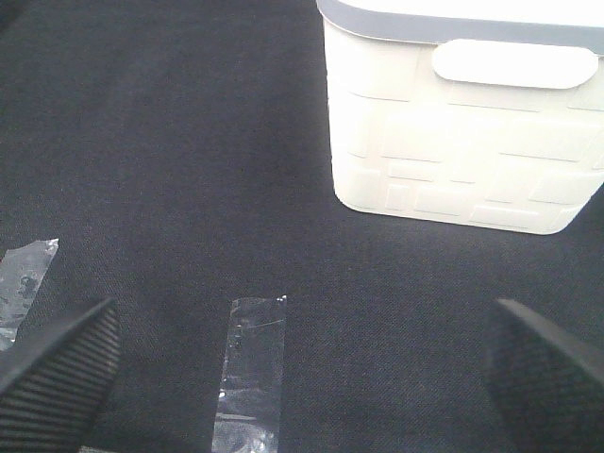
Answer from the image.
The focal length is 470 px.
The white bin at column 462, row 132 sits 32.3cm from the camera.
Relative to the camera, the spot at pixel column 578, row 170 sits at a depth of 33.4cm.
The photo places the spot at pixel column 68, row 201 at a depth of 45.6cm.
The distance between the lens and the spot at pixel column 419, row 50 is 27.1cm.
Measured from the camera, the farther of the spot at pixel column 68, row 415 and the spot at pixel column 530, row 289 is the spot at pixel column 530, row 289.
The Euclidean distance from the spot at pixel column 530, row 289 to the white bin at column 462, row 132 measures 15.5cm.
